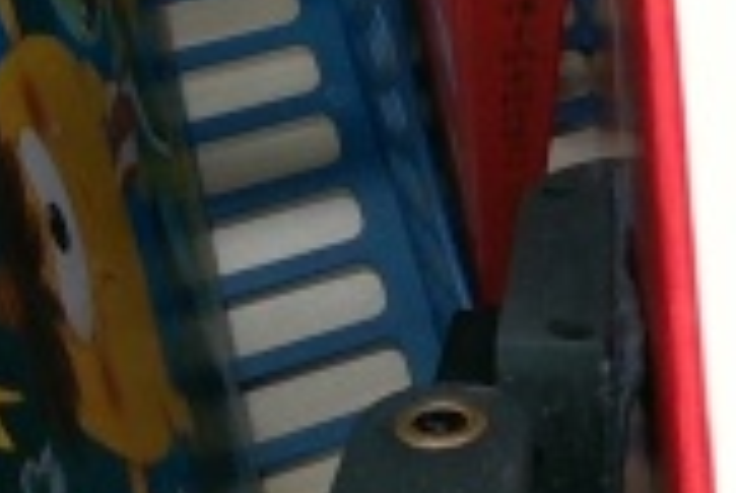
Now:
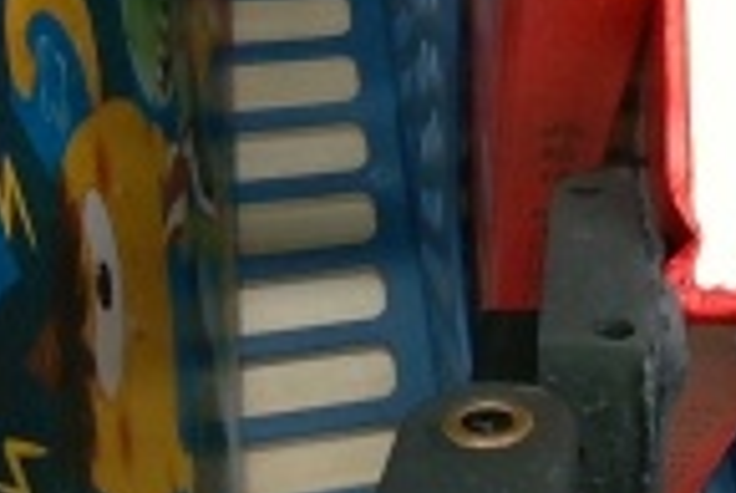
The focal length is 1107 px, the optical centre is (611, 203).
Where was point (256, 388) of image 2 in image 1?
[244, 326]
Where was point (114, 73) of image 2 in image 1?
[30, 8]
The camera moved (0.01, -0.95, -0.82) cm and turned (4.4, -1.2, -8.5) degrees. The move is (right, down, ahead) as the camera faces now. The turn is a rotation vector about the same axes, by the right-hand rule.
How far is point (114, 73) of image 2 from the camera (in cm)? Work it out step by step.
Match in image 1: (30, 8)
Lens distortion: small
Corrected for the turn = (30, 8) rotated by (-4.4, 1.2, 8.5) degrees = (95, 16)
Disparity in y = 16 - 73 = -57 px
Pixels from centre = 16 - 203 = -187 px
Depth = (focal length · move down - pixels from centre · move ahead) / disparity = (1107 · (-0.95) - (-187) · (-0.82)) / (-57) = (-1051.65 - 153.34) / (-57) = -1204.99 / (-57) = 21.1 cm
